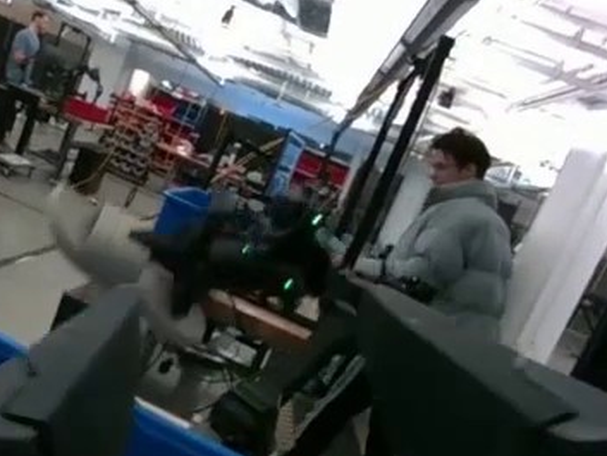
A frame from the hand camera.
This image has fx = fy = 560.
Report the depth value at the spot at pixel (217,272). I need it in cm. 65 cm or so.
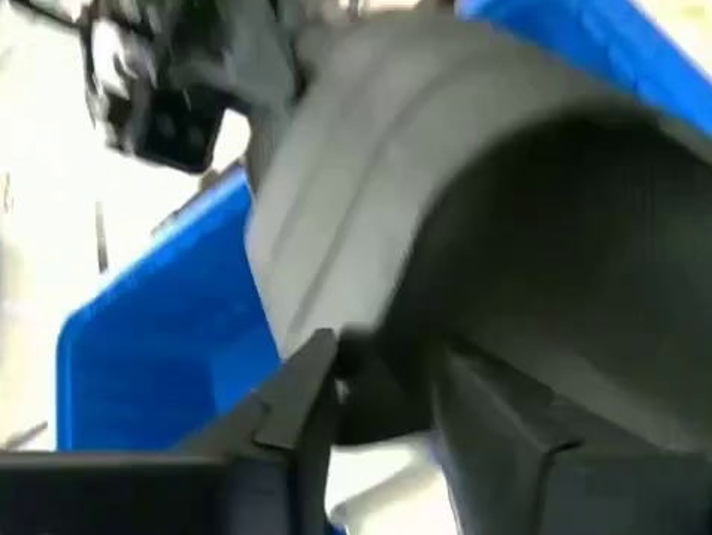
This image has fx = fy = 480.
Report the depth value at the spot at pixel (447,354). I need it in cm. 9 cm or so.
